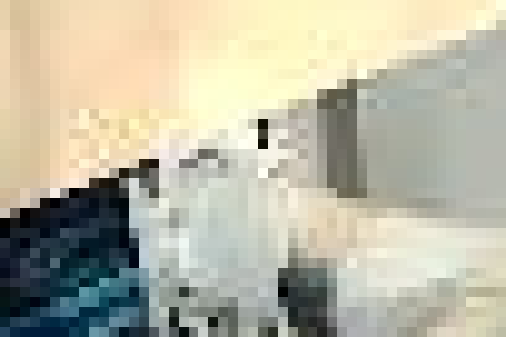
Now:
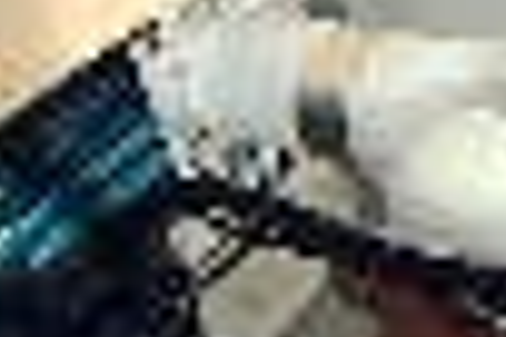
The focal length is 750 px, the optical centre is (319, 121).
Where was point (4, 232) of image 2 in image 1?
out of view
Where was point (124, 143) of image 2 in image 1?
[99, 285]
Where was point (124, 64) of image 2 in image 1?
[114, 199]
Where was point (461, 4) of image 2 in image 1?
[484, 210]
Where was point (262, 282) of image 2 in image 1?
out of view
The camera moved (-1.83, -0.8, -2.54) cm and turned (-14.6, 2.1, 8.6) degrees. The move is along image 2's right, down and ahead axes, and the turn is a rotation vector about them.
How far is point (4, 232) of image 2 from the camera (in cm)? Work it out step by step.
In image 1: out of view, so can't triangulate
Depth by eye ~ 46.9 cm
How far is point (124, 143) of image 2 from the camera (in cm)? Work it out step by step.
In image 1: (99, 285)
Lens distortion: too large to triangulate
Depth by eye ~ 52.8 cm
